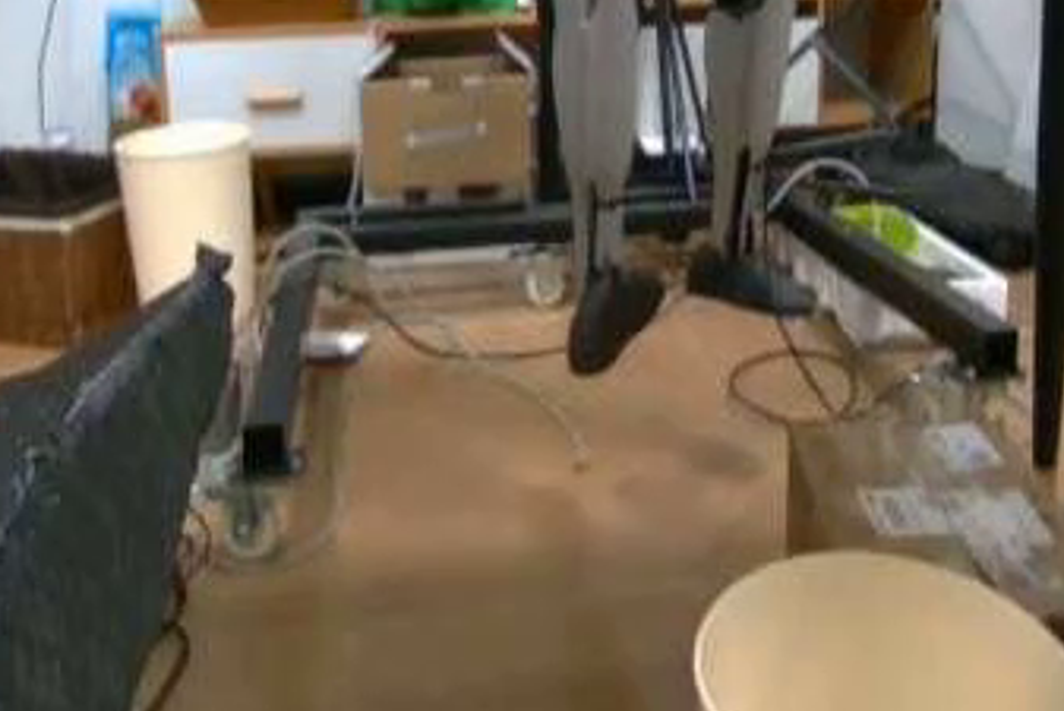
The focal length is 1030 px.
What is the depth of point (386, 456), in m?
1.484
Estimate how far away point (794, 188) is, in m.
2.023
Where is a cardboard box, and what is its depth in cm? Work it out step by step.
Position in the image: (443, 115)
Opposite edges: (364, 127), (532, 123)
Size in the image = √((532 − 364)² + (127 − 123)²) = 168 px
Physical size ≈ 34.4 cm
Depth = focal length × physical size ÷ size in the image = 1030 × 34.4 ÷ 168 = 210.9 cm
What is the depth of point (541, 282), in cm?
196.9
